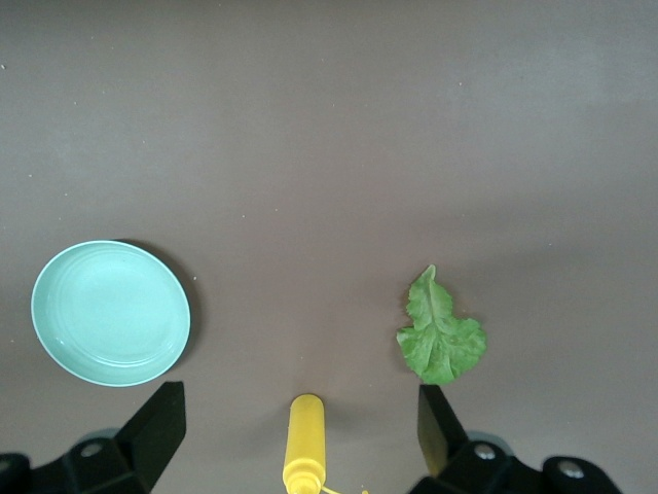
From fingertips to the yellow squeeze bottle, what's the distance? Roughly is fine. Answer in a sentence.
The gap is 34 centimeters.
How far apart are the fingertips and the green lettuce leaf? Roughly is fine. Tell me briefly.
Roughly 42 centimeters.
